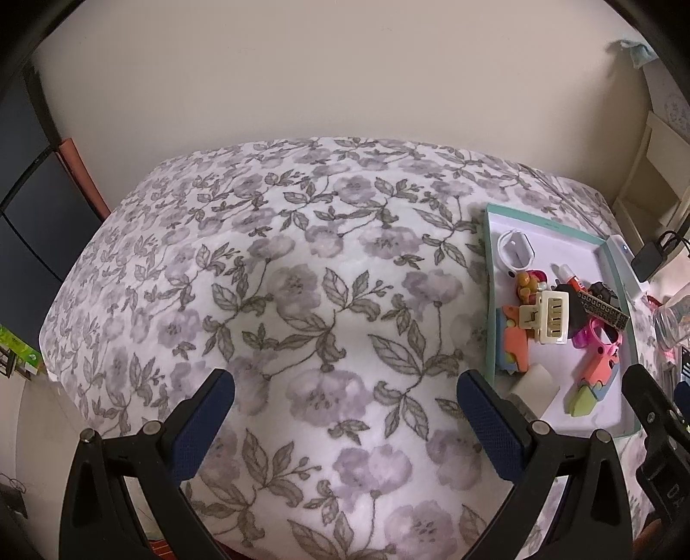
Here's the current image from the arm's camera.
### dist the spot at column 309, row 411 to the lid at column 489, row 275 in cm?
23.0

### Between the spot at column 252, row 342 and the spot at column 457, row 446, how far is it in cm?
22.5

### Now determine: the spot at column 275, row 83 or the lid at column 489, row 275, which is farther from the camera?
spot at column 275, row 83

### Is the spot at column 201, row 409 set back farther from the camera than the spot at column 457, row 446?
No

### Which sits in front relative to the camera, the spot at column 309, row 411 or the spot at column 224, row 346?
spot at column 309, row 411

### Depth to the spot at column 252, row 342, please. In cm, please.
26.6

